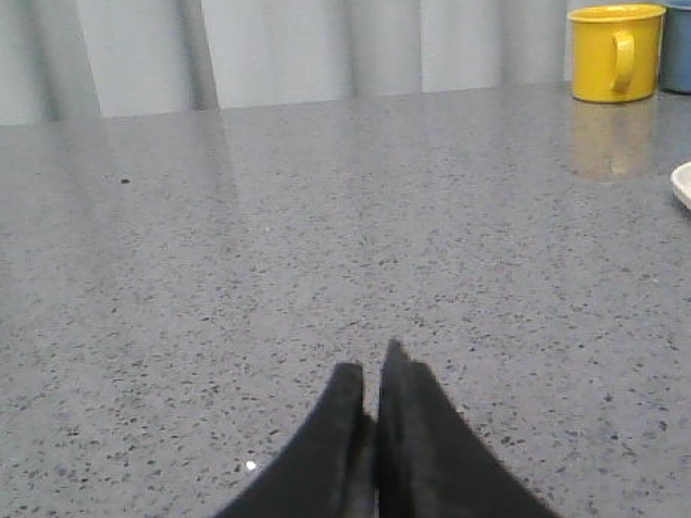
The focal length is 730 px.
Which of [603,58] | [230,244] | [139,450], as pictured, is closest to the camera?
[139,450]

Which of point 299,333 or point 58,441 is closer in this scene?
point 58,441

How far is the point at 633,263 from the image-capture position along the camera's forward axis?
0.327m

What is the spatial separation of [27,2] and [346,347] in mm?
573

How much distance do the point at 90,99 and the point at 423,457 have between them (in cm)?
72.0

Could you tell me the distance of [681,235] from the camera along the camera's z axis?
34.9 centimetres

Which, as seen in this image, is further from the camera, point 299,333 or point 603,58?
point 603,58

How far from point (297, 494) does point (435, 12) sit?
645 millimetres

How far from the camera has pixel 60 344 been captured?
0.321 metres

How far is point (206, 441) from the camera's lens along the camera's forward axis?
0.812ft

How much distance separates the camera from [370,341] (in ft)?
0.959

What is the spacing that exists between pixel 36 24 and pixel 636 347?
0.648m

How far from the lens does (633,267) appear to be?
1.058 feet

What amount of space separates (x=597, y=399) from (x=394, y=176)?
10.32 inches

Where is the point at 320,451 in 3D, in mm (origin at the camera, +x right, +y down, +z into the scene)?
(-3, 23, 89)

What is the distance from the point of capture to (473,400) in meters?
0.249

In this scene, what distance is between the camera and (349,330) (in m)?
0.302

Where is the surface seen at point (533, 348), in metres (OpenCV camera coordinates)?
(0.071, 0.034, 0.274)

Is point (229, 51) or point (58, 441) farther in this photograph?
point (229, 51)

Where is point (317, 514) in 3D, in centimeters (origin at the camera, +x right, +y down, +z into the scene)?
(-0.3, 2.6, 7.4)

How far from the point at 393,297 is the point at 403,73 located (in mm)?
430

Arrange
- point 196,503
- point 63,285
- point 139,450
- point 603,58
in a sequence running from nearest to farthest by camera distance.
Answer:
point 196,503 → point 139,450 → point 63,285 → point 603,58

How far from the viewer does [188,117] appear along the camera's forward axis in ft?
2.304
